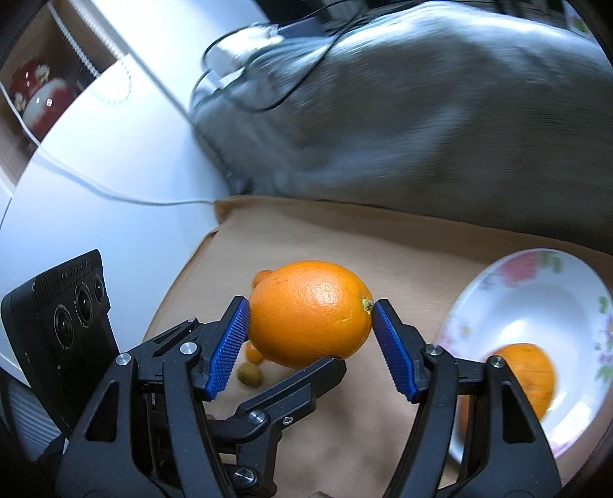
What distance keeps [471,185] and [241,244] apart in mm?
328

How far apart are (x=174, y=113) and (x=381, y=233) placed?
15.38 inches

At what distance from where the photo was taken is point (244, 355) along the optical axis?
252mm

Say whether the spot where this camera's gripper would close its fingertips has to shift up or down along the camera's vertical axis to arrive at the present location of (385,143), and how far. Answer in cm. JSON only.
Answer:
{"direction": "up", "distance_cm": 11.6}

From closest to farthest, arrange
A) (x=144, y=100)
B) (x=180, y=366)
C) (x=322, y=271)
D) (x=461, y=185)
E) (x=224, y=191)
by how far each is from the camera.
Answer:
(x=180, y=366), (x=322, y=271), (x=461, y=185), (x=144, y=100), (x=224, y=191)

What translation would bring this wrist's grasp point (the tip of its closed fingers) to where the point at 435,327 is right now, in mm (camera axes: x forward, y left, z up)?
(42, -108, -36)

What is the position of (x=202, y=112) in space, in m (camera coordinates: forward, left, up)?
(0.306, 0.168, 0.207)

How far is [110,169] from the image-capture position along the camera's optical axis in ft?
0.878

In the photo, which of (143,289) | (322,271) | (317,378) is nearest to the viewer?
(317,378)

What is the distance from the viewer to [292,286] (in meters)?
0.115

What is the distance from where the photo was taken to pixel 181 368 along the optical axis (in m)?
0.062

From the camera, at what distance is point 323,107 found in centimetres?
17.8

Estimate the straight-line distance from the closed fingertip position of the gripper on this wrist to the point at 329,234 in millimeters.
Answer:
167

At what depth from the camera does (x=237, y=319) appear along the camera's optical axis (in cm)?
9.8

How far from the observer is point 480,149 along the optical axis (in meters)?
0.117

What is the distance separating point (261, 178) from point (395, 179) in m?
0.248

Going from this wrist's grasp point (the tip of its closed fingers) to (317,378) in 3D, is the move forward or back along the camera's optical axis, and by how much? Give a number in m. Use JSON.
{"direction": "back", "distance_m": 0.037}

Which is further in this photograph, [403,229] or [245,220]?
[245,220]

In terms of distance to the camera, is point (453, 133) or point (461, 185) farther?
point (461, 185)

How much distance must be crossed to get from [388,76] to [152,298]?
0.478m

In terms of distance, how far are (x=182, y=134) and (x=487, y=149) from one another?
17.08 inches

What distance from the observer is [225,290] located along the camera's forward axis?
0.331 metres

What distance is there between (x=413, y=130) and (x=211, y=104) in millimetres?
290

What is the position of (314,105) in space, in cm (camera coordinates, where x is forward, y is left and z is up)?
(18.0, -0.6, 11.9)

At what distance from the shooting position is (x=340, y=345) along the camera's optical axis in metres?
0.105

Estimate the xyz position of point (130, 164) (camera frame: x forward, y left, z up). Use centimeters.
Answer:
(29.1, 29.3, 12.8)

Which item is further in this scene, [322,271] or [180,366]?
[322,271]
